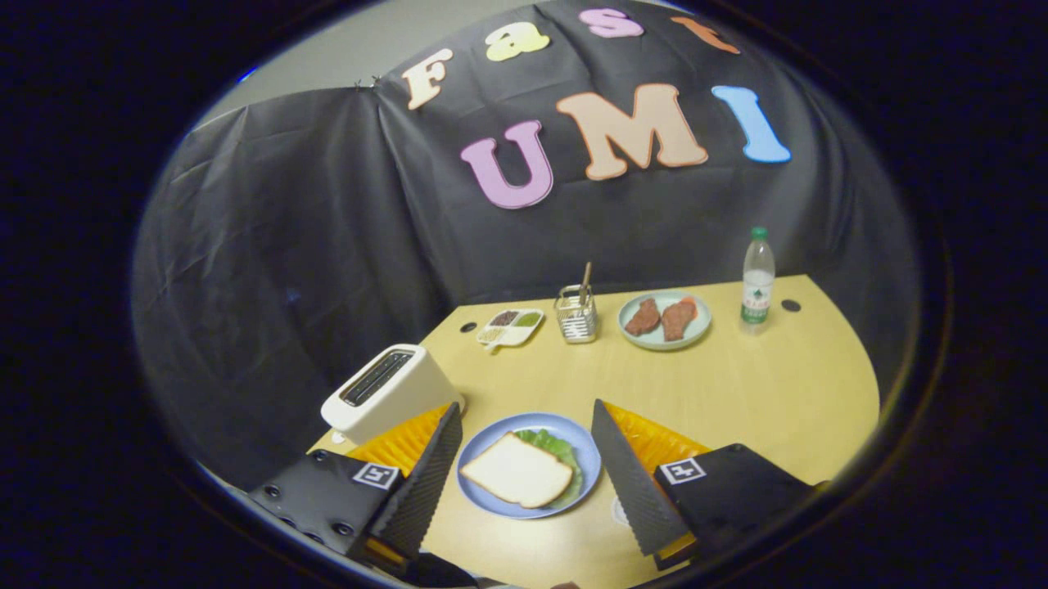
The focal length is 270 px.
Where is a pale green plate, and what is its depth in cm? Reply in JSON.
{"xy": [657, 342], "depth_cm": 45.9}
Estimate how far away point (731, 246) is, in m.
0.584
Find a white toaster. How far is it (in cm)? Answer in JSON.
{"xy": [389, 393], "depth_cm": 32.4}
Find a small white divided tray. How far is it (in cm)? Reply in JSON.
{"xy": [511, 327], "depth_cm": 68.6}
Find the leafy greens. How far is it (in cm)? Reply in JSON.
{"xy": [561, 449], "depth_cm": 31.3}
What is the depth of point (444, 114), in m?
0.673
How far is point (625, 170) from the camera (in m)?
0.606
